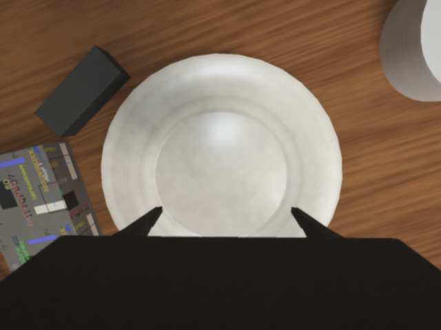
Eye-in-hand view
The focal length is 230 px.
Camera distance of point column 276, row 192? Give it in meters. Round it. Around 0.25 m
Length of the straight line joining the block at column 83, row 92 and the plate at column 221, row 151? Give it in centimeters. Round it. Around 14 cm
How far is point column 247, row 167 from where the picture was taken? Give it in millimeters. Around 243 mm
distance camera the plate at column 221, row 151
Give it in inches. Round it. Around 9 in
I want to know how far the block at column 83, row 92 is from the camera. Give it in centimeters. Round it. Around 21 cm
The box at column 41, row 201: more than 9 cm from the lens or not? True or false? True
